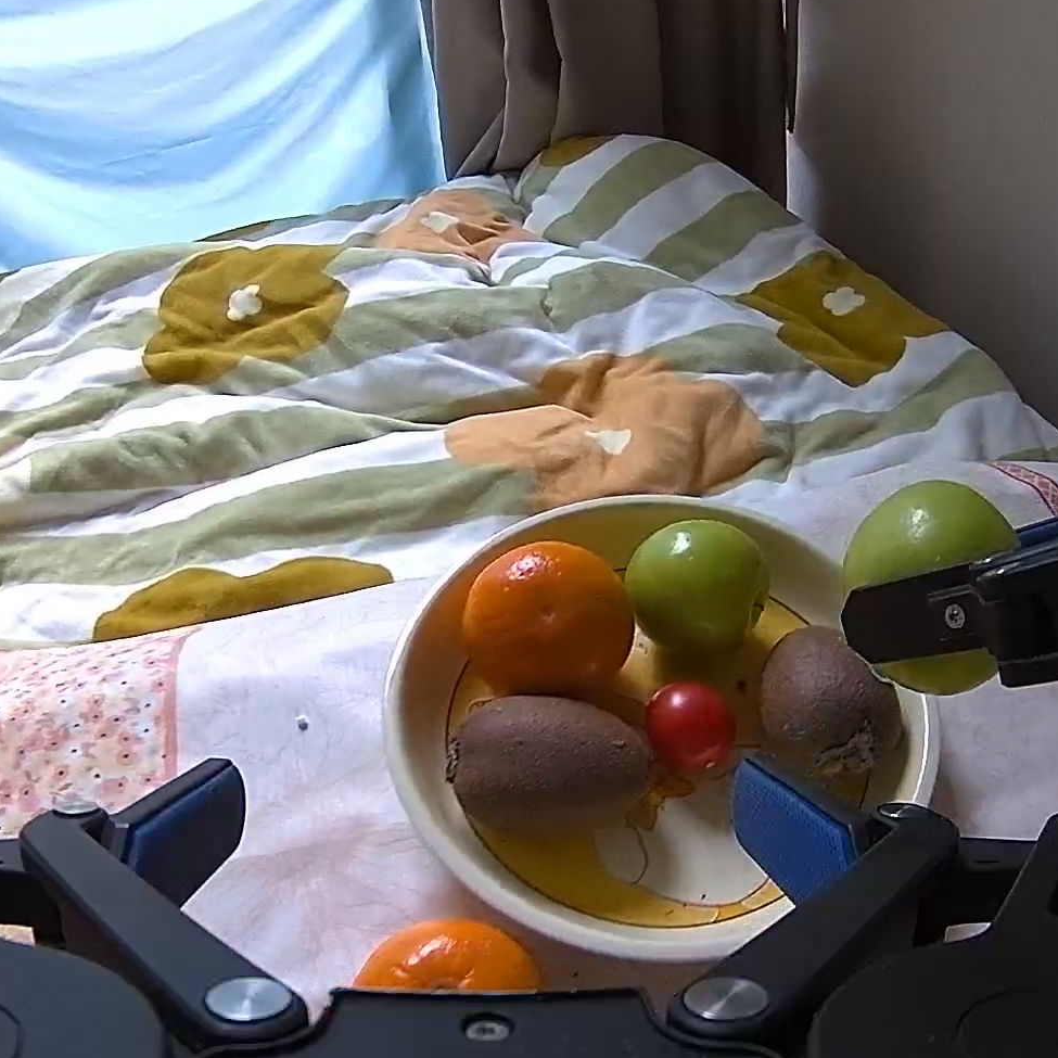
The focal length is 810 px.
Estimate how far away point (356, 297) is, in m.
0.834
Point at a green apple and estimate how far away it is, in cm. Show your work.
Pixel: (697, 585)
Opposite edges: (663, 649), (726, 523)
Apparent size = sqrt((726 - 663)^2 + (649 - 523)^2) = 141 px
True size: about 5.4 cm
Distance from the camera = focal length * true size / apparent size = 810 * 5.4 / 141 = 31.0 cm
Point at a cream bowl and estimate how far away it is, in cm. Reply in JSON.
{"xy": [718, 929], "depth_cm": 22.3}
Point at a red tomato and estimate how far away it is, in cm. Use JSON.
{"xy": [691, 726], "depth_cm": 27.2}
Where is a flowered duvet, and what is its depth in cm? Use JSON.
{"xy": [284, 395], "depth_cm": 80.0}
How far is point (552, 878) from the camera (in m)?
0.260
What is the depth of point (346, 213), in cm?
118.0
